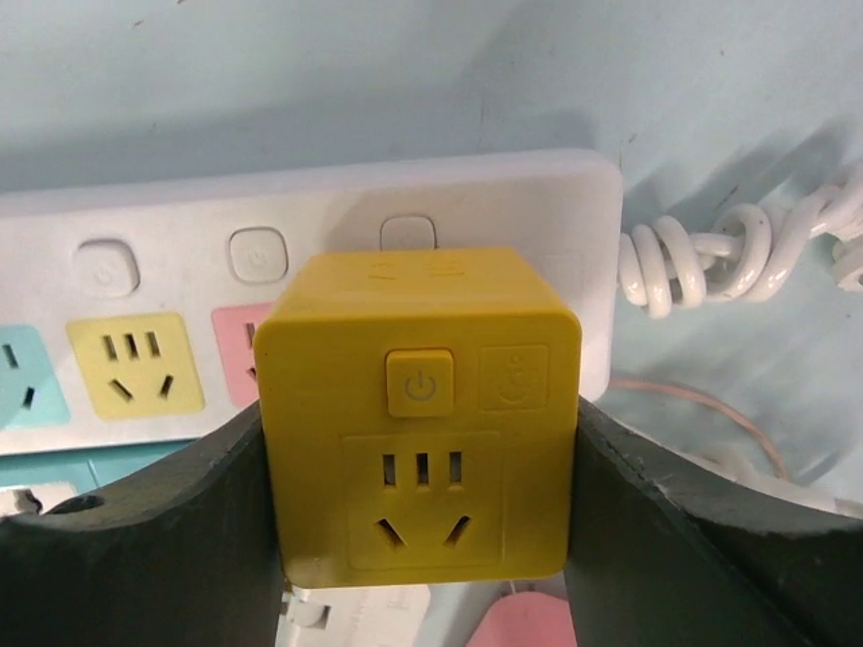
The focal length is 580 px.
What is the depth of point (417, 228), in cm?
15.9
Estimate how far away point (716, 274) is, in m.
0.184
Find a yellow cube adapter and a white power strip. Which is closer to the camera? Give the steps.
Yellow cube adapter: pixel (417, 344), depth ≈ 10.0 cm
White power strip: pixel (27, 262), depth ≈ 15.6 cm
Compare the depths: 10.0 < 15.6
Answer: yellow cube adapter
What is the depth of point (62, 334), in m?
0.165
